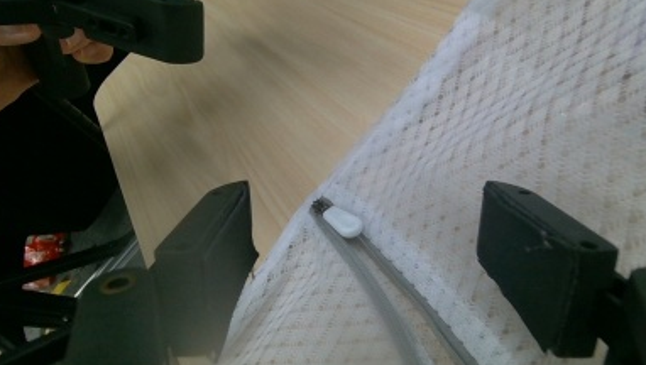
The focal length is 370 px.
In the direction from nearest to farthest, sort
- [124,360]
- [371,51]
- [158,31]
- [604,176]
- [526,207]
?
[124,360], [526,207], [604,176], [158,31], [371,51]

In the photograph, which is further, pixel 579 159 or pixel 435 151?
pixel 435 151

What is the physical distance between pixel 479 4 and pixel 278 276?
14.7 centimetres

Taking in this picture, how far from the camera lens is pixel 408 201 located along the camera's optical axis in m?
0.15

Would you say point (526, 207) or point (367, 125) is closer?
point (526, 207)

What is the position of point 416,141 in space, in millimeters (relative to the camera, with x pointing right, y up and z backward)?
(42, 19, -164)

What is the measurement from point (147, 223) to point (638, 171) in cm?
25.0

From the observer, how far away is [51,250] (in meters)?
1.37

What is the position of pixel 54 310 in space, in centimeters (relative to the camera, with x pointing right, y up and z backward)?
(-83.9, -40.0, -116.5)

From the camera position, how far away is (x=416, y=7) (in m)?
0.20

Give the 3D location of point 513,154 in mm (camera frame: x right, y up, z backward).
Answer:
(71, 10, -136)

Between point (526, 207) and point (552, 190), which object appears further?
point (552, 190)

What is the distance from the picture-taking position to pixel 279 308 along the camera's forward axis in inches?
6.46

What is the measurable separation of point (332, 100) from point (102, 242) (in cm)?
133.4

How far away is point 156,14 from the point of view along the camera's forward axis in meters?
0.15

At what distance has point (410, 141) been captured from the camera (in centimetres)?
16.6

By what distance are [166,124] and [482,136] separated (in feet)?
0.75

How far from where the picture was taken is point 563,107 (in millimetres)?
130

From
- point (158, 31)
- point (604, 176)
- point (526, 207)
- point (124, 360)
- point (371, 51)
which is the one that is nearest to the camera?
point (124, 360)

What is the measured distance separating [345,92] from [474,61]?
6.8 centimetres

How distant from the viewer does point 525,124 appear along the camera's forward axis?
13.6 cm

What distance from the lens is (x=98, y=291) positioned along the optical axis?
61 mm

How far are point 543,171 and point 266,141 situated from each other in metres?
0.14
